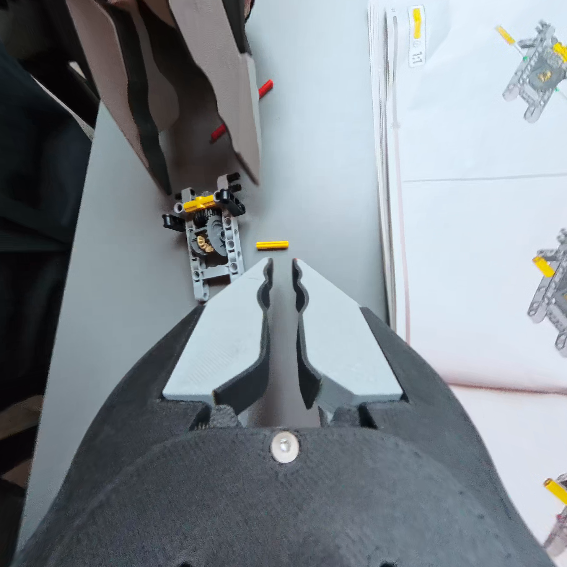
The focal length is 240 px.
From this vantage point, how far off is the manual seen at (475,214), in inches?
That's 5.5 in.

From this vantage point, how far off is point (17,143), in inches?
That's 8.8 in.

From this vantage point, how far off is the yellow axle seen at (272,244), in inches?
That's 6.7 in.

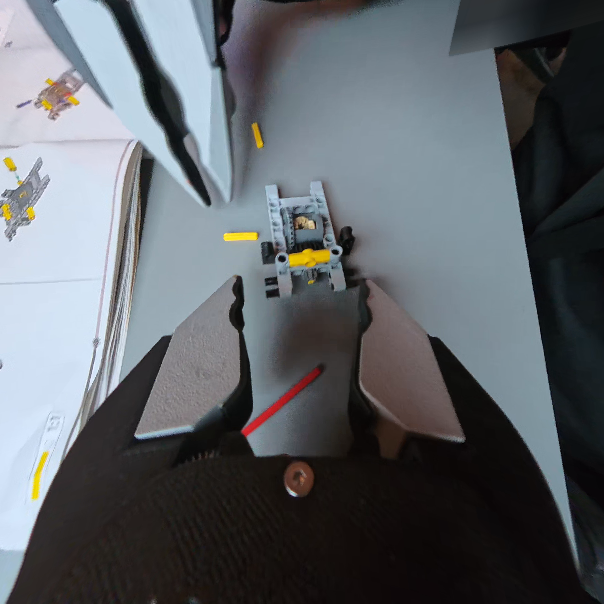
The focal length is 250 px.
From this vantage point, how far off is the red axle seen at (282,400), in inches?
That's 5.7 in.

From this vantage point, how far off is point (579,557), in inches?
That's 8.6 in.

From this vantage point, how far off is point (500,423), in inches?
That's 2.5 in.

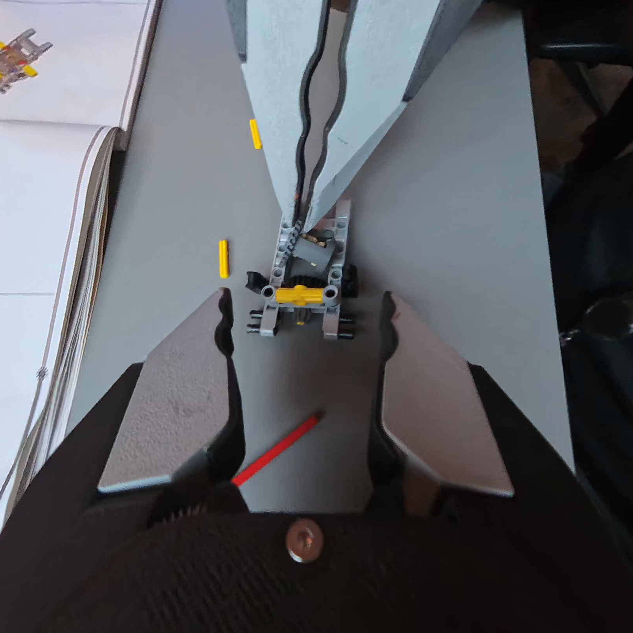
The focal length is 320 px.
From this vantage point, how far off is the open instruction booklet seen at (13,249), in inches?
That's 6.7 in.

From this vantage point, how far off is the yellow connector seen at (297,297), in inches?
That's 6.1 in.

From this vantage point, how far off is the red axle seen at (279,449), in inches?
That's 5.9 in.

